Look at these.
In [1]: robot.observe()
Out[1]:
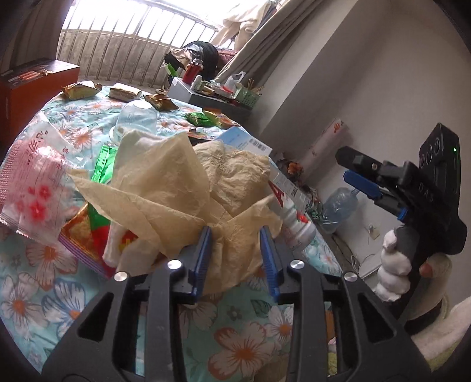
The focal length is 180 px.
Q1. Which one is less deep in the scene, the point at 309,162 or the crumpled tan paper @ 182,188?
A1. crumpled tan paper @ 182,188

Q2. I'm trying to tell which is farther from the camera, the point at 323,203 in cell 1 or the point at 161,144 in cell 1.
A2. point at 323,203 in cell 1

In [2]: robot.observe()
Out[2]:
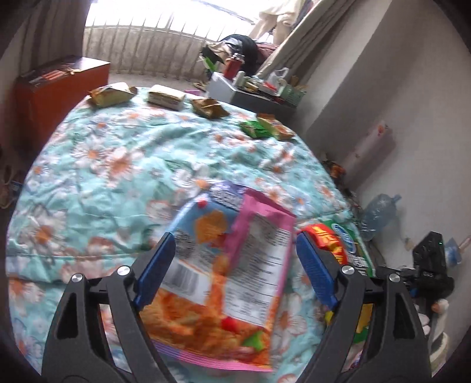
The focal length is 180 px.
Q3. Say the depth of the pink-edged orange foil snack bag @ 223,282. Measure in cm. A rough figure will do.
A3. 15

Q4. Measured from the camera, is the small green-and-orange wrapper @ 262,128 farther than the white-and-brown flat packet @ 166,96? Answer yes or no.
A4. yes

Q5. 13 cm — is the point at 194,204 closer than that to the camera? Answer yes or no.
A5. no

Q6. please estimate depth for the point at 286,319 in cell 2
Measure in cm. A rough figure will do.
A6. 16

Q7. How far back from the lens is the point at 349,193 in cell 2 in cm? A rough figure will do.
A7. 138

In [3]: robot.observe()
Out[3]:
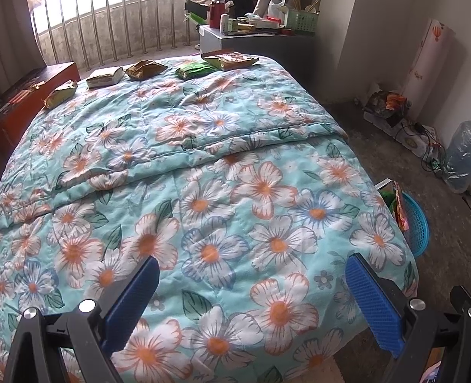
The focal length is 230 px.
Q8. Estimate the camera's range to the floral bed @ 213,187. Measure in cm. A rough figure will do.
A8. 27

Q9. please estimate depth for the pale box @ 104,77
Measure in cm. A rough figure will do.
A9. 41

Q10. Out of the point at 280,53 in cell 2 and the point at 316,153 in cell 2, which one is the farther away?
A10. point at 316,153 in cell 2

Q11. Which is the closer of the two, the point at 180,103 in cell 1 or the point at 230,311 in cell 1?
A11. point at 230,311 in cell 1

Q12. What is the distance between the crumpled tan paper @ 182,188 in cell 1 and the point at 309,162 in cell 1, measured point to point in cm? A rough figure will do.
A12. 161

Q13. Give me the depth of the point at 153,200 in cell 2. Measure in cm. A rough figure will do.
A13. 18

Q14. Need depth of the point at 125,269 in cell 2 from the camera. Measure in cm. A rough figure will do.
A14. 6

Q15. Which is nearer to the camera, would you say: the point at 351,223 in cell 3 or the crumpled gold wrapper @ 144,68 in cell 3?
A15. point at 351,223 in cell 3

